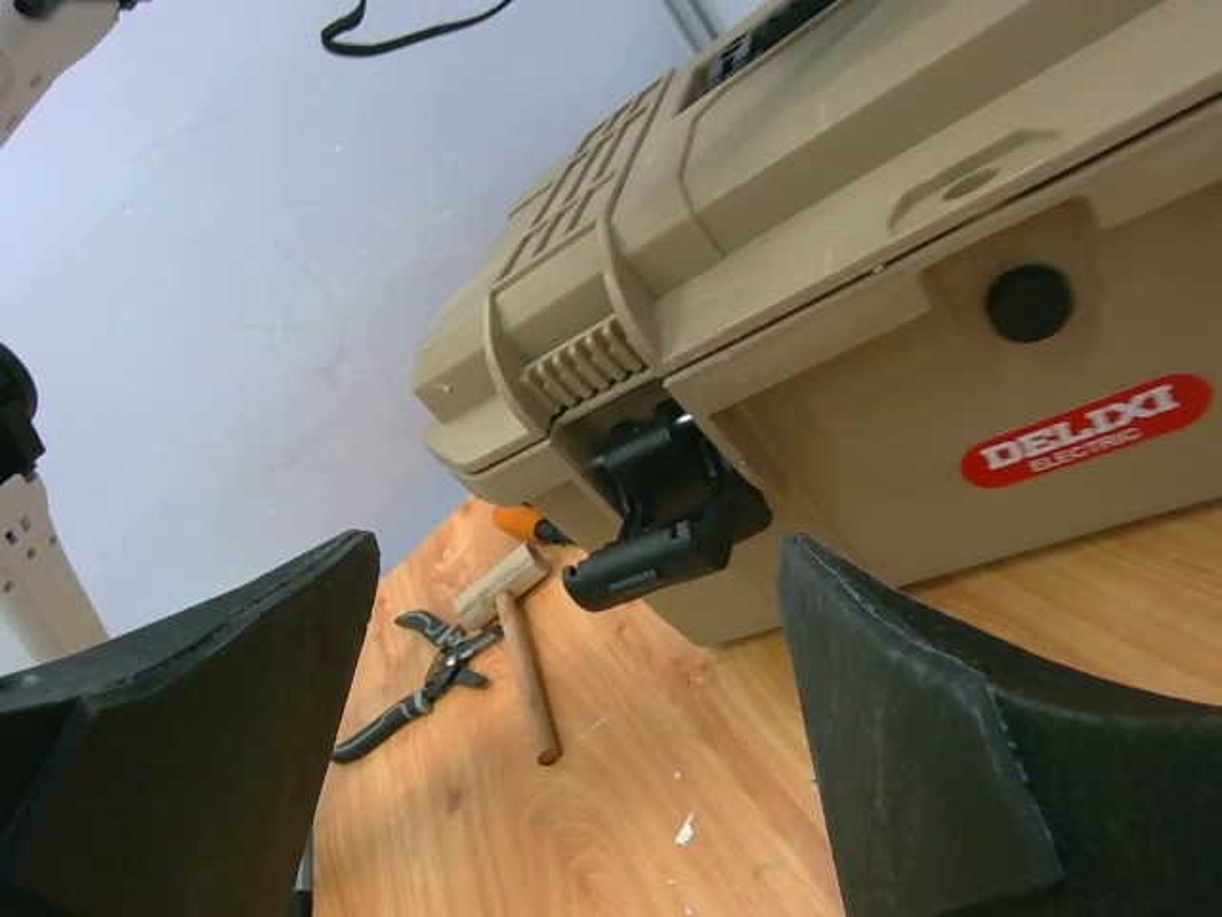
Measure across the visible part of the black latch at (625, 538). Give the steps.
Physical size ≈ 7.4 cm
Opposite edges: (568, 591), (719, 452)
Apparent size = √((719 − 568)² + (591 − 452)²) = 205 px
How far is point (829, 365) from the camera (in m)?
0.252
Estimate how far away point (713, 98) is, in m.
0.275
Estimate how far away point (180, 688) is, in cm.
8.2
